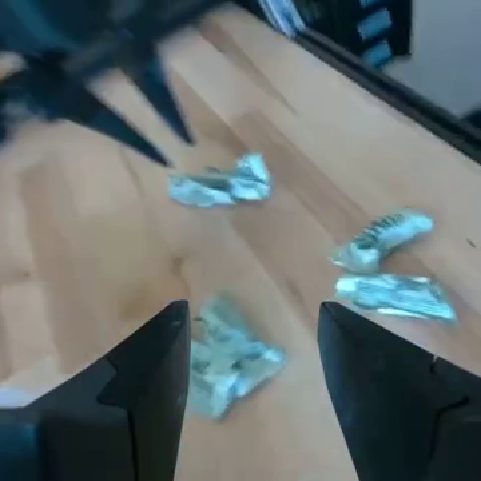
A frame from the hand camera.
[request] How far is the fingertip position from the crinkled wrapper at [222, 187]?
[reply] Around 185mm
